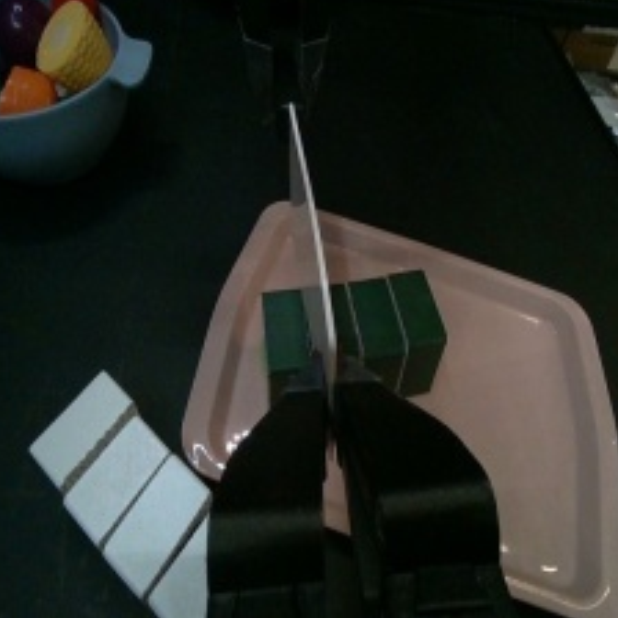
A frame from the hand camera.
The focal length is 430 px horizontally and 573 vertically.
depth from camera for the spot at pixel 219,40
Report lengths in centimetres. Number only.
39
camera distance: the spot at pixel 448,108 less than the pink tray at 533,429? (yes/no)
No
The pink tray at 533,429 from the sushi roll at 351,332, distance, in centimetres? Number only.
11
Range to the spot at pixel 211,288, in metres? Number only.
0.26
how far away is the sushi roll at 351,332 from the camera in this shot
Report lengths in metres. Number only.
0.21
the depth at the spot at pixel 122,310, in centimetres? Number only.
25
